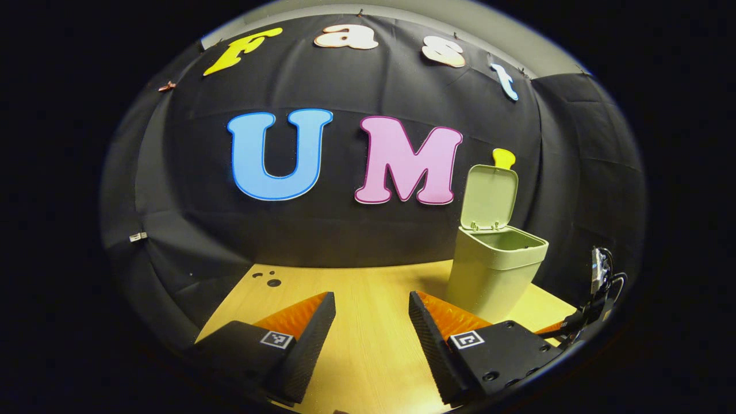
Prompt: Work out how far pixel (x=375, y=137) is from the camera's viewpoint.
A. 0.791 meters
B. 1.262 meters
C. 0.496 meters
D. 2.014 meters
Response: C

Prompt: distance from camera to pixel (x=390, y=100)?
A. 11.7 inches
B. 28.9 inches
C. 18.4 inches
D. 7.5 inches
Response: C

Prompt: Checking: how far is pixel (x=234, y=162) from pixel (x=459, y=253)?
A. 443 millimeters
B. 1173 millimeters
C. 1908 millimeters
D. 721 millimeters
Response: D

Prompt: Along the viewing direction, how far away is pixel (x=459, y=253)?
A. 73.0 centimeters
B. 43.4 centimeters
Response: B

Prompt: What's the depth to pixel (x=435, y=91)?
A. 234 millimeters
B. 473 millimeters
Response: B

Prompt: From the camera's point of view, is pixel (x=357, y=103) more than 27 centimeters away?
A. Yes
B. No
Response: A

